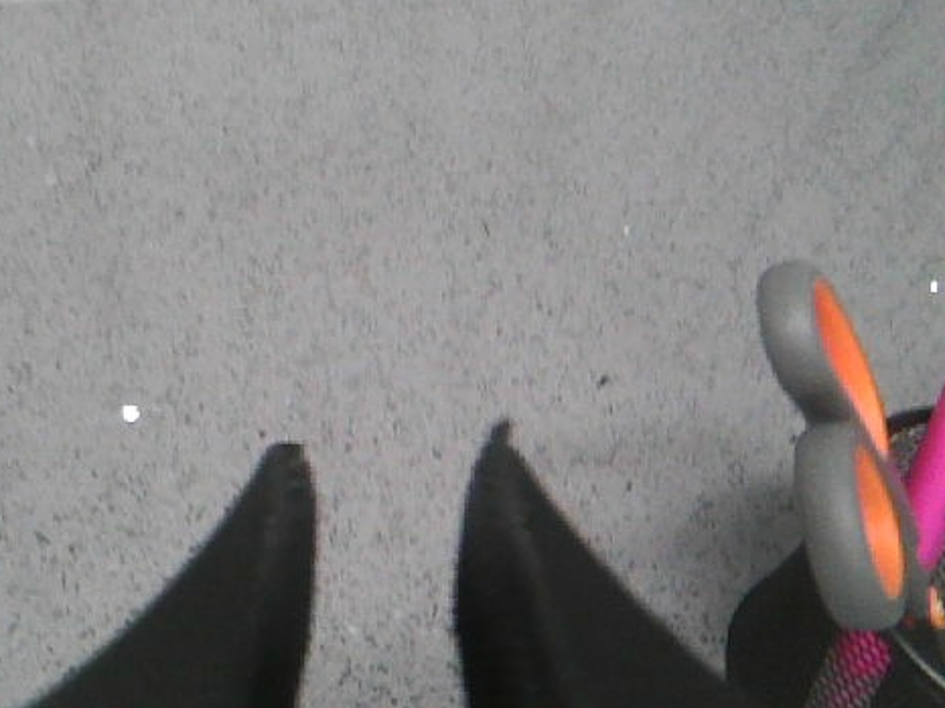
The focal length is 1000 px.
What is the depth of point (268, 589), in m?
0.081
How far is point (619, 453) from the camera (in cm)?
36.9
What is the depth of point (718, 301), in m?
0.424
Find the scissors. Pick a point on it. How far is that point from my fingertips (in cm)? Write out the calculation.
Where the fingertips would meet: at (391, 515), depth: about 11.6 cm
Scissors: at (860, 526), depth: about 19.6 cm
Ahead = object depth - fingertip depth = 19.6 - 11.6 = 8.0 cm
Right of the fingertips: about 9.1 cm
Down from the fingertips: about 2.4 cm
Distance = sqrt(ahead^2 + right^2 + down^2) = sqrt(8.0^2 + 9.1^2 + 2.4^2) = 12.4 cm
